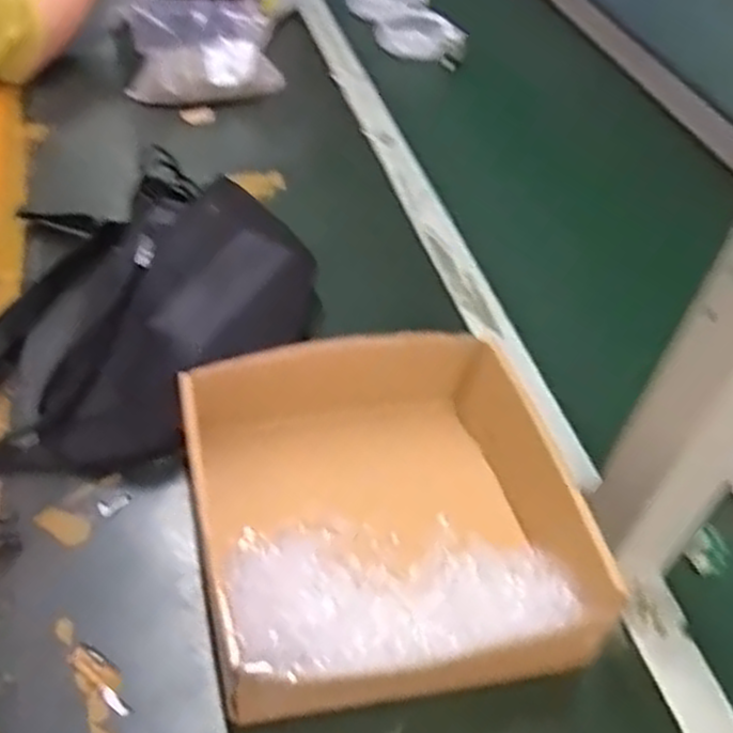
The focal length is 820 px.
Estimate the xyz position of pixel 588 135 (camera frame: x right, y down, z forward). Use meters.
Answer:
(0.205, -0.218, 0.816)

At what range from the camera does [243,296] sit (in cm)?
58.4

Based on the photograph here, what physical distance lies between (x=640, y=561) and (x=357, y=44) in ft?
2.62

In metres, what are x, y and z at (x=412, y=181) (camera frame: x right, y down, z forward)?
(0.043, -0.183, 0.829)

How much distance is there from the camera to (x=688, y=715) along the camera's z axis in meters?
0.47

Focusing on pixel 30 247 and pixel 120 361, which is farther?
pixel 30 247

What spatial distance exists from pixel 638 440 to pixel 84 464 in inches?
13.18

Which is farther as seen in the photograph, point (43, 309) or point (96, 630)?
point (43, 309)

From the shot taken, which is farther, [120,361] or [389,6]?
[389,6]

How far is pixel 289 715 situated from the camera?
1.381ft

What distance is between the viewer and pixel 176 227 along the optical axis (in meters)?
0.58

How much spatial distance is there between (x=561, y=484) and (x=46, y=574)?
304mm

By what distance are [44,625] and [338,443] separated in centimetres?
21.2

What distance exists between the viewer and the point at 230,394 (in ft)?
1.67

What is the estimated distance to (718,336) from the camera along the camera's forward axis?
414mm

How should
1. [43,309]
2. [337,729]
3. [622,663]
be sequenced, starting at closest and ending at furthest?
[337,729]
[622,663]
[43,309]

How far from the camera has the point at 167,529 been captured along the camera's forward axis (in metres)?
0.50

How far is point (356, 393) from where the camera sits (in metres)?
0.54

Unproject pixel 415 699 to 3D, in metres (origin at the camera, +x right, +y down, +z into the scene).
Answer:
(0.024, 0.176, 0.442)

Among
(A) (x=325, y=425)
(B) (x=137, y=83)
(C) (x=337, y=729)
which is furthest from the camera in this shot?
(B) (x=137, y=83)

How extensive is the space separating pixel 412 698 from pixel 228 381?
0.21 meters

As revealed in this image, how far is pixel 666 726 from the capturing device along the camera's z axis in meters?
0.46

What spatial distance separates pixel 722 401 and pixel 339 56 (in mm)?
719
